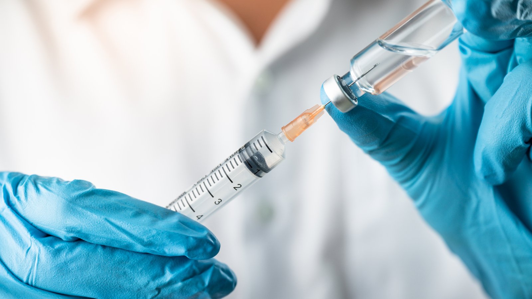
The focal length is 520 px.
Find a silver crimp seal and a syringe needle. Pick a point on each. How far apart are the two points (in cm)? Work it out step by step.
Silver crimp seal: at (340, 94), depth ~ 17.5 cm
Syringe needle: at (303, 122), depth ~ 18.9 cm
Offset across the image ~ 1.4 cm
Depth offset = 18.9 - 17.5 = 1.4 cm
Total distance = sqrt(offset across the image**2 + depth offset**2) = sqrt(1.4**2 + 1.4**2) = 2.0 cm
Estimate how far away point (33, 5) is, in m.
0.276
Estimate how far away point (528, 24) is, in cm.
16.5
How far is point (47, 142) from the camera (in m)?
0.273
